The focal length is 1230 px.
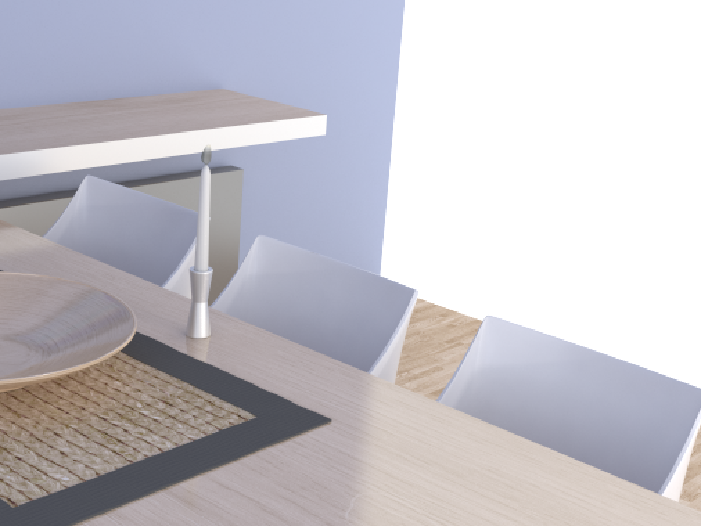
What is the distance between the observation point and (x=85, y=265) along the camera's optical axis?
2526 millimetres

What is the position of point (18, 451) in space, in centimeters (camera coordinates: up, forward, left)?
(-26, 172, 46)

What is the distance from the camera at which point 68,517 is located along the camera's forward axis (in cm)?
156

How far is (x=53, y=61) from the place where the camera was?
3.45 metres

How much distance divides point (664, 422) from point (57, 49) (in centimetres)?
214

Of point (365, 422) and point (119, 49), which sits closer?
point (365, 422)

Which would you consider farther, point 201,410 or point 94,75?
point 94,75

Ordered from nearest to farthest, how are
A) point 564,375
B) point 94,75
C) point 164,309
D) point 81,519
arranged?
point 81,519 < point 564,375 < point 164,309 < point 94,75

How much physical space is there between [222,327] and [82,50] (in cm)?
155

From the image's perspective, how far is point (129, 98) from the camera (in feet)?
12.0

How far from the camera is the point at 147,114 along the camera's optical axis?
11.3 feet

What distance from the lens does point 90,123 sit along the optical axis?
327cm

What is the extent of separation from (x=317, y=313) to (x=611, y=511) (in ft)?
3.19

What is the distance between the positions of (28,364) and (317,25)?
8.08 ft

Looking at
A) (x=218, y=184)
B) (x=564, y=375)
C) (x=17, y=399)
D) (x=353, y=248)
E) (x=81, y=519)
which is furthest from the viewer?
(x=353, y=248)

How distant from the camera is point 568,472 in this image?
1795 mm

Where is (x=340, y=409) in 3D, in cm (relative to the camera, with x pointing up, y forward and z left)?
(-23, 195, 2)

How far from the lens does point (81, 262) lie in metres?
2.54

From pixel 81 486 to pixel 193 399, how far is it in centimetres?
33

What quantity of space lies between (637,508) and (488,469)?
0.22 metres

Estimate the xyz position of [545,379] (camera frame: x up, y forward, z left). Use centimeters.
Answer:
(-21, 218, -34)

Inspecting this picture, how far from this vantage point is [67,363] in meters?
1.93
